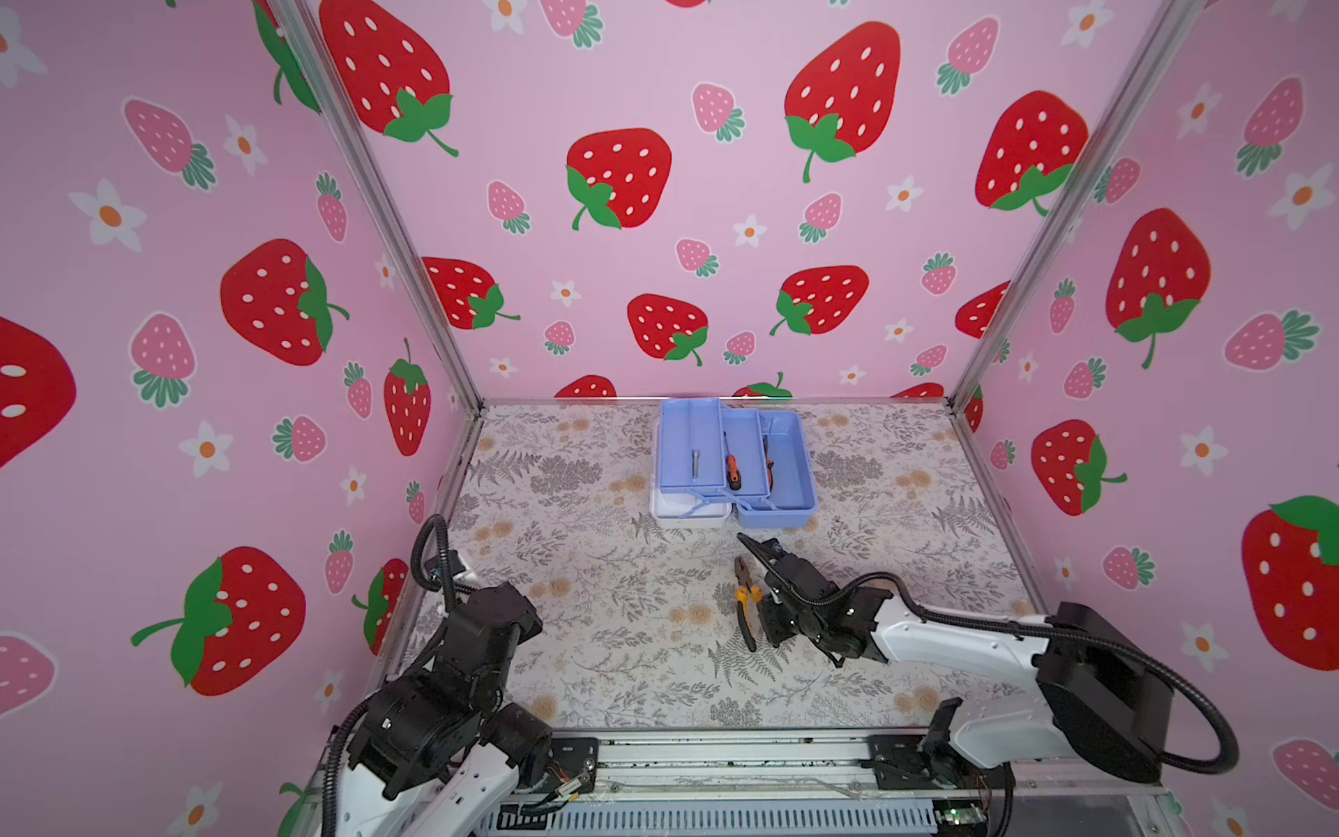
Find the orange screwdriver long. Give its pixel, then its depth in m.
(733, 469), 0.999 m
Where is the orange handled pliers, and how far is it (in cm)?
(770, 464), 110.8 cm
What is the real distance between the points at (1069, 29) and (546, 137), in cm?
79.0
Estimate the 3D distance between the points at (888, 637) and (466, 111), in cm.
98.0
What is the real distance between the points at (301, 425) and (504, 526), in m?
0.399
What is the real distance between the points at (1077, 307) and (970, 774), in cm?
78.8
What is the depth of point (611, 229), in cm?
94.6
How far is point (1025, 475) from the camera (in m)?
1.014
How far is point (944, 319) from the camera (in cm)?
110.7
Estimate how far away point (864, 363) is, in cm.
120.7
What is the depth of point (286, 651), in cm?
69.8
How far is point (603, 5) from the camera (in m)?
0.713
